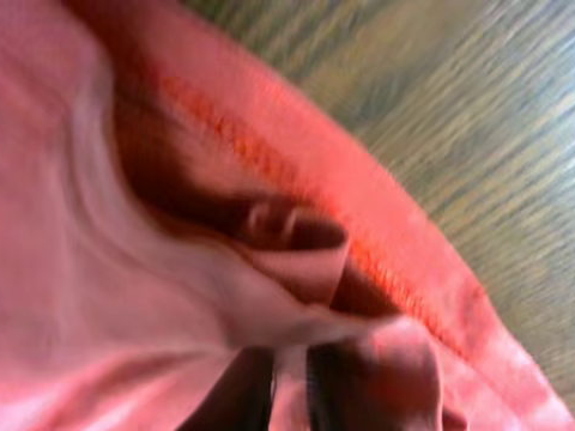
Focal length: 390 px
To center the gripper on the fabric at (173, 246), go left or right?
Left
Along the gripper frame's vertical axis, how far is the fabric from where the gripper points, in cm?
2.8 centimeters up
